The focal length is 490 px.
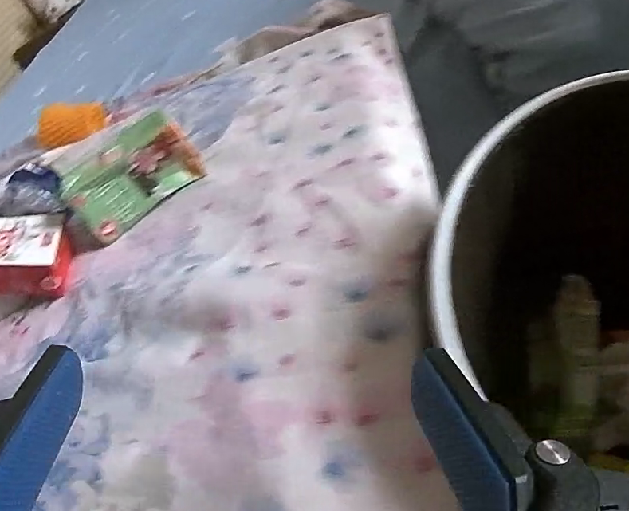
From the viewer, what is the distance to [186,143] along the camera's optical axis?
291 millimetres

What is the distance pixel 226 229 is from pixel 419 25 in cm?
33.3

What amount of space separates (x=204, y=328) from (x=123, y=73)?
75.0 cm

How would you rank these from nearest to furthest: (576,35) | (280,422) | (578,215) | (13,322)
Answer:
(280,422), (578,215), (576,35), (13,322)

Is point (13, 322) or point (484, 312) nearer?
point (484, 312)

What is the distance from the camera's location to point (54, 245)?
10.86 inches

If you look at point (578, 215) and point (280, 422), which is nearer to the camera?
point (280, 422)

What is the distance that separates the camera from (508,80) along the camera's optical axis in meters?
0.313

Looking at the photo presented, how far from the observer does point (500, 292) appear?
0.225 meters

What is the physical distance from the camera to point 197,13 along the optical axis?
2.816 ft

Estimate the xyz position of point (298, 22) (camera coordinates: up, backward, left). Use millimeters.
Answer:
(245, -479, 11)

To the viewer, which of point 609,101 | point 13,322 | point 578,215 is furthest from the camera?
point 13,322

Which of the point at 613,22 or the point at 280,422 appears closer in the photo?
the point at 280,422

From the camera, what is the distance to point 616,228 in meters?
0.233

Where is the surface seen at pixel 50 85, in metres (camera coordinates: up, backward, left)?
(0.403, -0.998, 0.622)

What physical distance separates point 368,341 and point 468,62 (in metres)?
0.303

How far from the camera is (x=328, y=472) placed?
15.5cm

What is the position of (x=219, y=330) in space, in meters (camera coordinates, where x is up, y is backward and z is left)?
(-0.034, -0.216, 0.042)

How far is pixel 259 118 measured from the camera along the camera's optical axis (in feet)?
1.068

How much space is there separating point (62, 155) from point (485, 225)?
41.5cm

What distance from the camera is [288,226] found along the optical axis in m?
0.245

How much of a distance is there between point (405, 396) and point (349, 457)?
28 mm

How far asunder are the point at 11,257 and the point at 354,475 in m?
0.241
